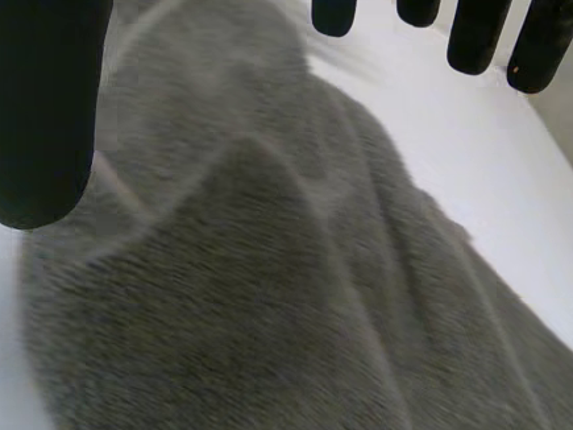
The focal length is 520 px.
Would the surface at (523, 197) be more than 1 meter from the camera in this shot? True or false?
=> false
